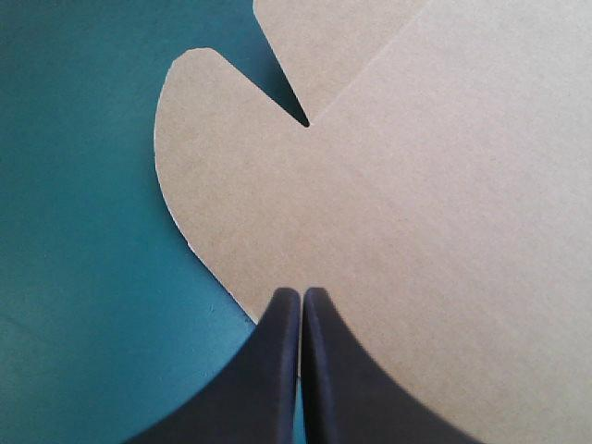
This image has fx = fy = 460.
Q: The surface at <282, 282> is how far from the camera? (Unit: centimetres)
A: Approximately 25.4 cm.
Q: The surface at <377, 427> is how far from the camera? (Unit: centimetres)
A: Approximately 6.3 cm.
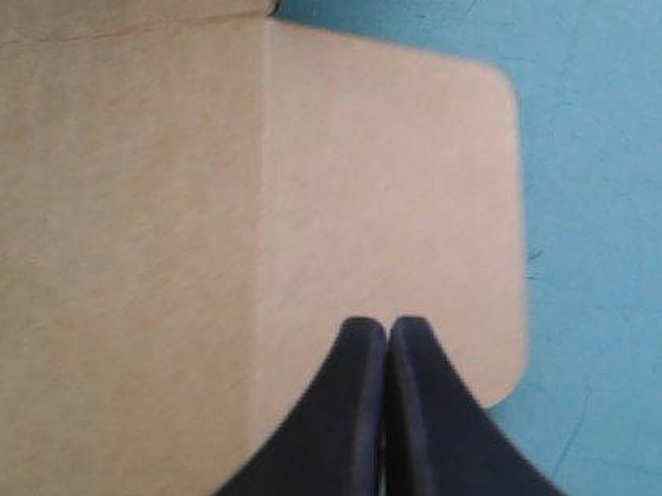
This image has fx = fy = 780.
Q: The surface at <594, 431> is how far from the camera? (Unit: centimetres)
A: Approximately 32.1 cm.
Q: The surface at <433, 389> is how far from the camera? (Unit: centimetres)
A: Approximately 9.7 cm.
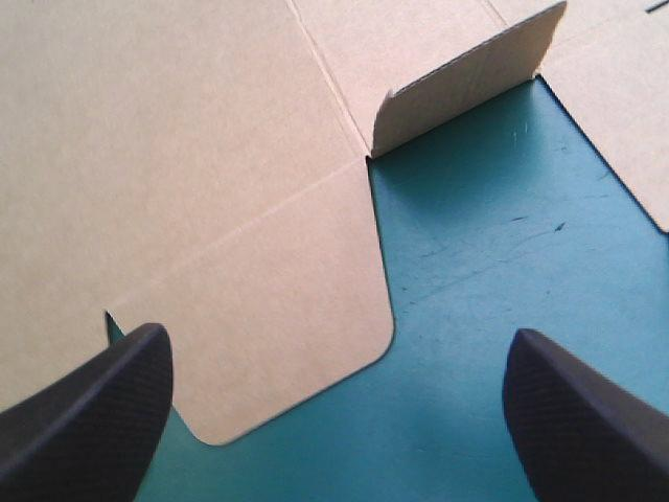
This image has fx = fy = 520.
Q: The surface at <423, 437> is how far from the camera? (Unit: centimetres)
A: Approximately 23.3 cm.
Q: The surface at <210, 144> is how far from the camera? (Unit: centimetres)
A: Approximately 32.3 cm.
